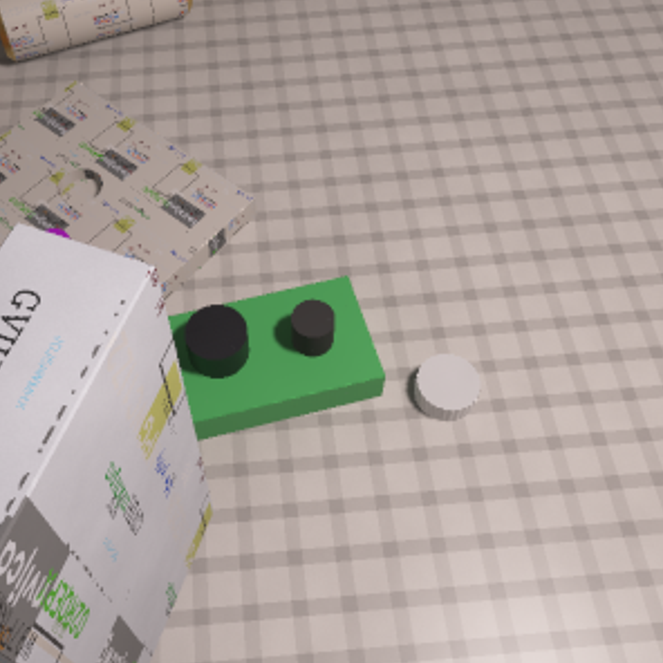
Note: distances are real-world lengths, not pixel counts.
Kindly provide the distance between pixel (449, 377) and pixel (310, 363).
71 mm.
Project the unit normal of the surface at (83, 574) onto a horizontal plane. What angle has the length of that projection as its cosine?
0 deg.
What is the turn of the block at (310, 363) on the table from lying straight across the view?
17 deg.
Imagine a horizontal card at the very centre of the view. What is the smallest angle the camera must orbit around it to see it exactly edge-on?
60 deg.
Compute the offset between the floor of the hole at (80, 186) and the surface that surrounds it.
10 mm.
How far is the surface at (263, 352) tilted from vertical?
90 deg.
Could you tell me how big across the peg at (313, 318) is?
22 mm.
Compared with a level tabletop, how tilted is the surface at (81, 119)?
0 deg.
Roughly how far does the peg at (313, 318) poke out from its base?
20 mm.
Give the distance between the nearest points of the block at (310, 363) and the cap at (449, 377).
17 mm.
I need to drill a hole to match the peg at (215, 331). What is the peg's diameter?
31 mm.
